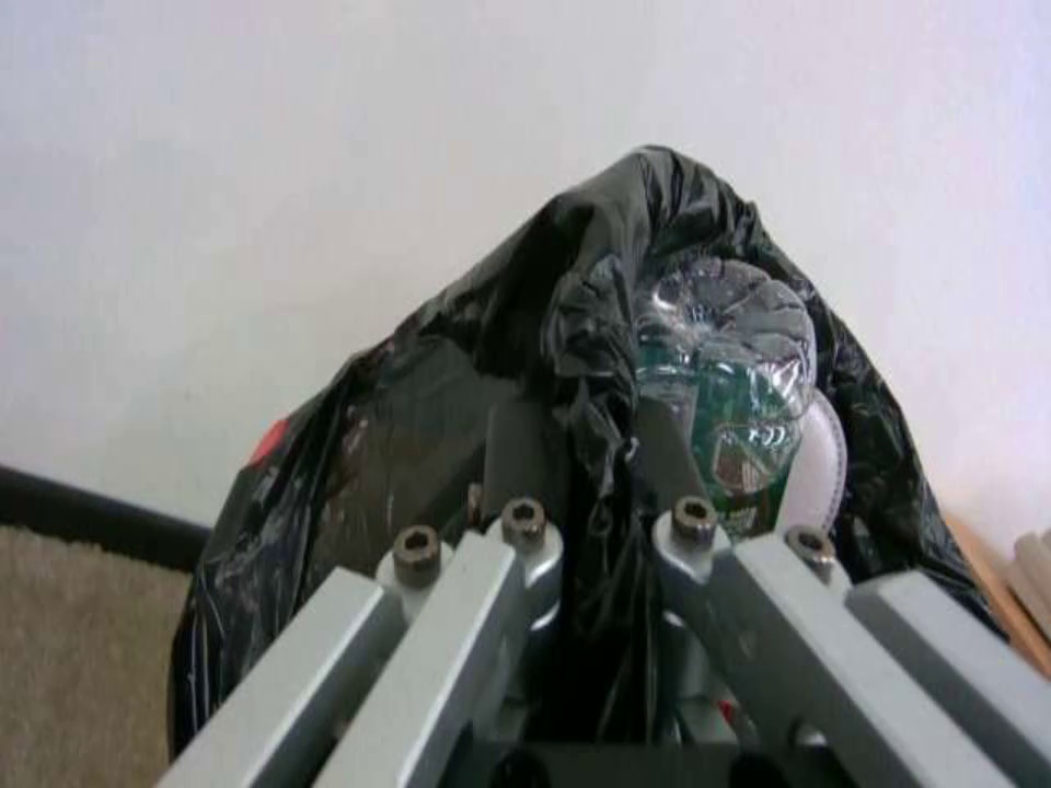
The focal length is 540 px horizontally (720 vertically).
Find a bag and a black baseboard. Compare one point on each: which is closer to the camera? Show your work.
Bag: at (381, 455), depth ≈ 14.3 cm
Black baseboard: at (38, 505), depth ≈ 46.6 cm
Comparison: 14.3 < 46.6
Answer: bag
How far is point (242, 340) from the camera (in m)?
0.411
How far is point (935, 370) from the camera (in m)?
0.534
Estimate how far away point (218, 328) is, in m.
0.402
